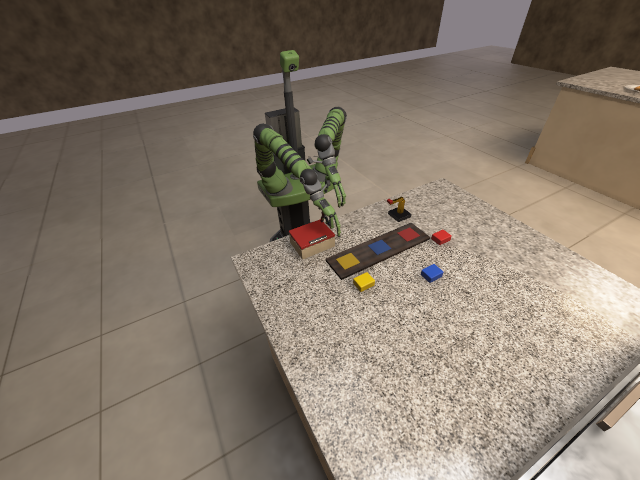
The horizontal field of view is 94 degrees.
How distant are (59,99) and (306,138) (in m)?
5.68

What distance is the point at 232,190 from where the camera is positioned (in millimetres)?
3695

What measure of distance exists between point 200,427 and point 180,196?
2691 mm

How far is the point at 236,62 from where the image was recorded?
7522mm

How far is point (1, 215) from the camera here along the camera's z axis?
347.1cm

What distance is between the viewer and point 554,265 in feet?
4.34

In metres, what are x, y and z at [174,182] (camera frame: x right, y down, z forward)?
(-1.903, -0.752, 3.897)

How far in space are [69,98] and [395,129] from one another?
6882 millimetres

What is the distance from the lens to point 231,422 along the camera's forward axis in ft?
5.76

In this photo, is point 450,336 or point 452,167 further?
point 452,167

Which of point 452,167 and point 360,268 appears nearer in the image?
point 360,268

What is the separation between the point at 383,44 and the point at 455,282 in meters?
10.13

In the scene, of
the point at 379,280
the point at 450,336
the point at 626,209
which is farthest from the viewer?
the point at 626,209

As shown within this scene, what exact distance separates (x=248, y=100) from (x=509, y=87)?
5634mm

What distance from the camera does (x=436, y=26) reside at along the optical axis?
9.71 metres

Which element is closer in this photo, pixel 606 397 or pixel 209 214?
pixel 606 397

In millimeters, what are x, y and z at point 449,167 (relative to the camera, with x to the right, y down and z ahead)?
(1706, -955, 3924)

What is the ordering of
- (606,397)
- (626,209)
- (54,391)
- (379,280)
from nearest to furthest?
1. (606,397)
2. (379,280)
3. (54,391)
4. (626,209)

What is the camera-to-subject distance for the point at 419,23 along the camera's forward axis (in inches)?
368.30

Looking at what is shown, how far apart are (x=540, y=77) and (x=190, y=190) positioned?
26.524ft

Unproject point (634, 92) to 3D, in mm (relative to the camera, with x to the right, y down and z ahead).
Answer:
(3088, -1448, 2925)

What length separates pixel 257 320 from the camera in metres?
2.27

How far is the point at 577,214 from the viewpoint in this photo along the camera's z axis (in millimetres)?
3091
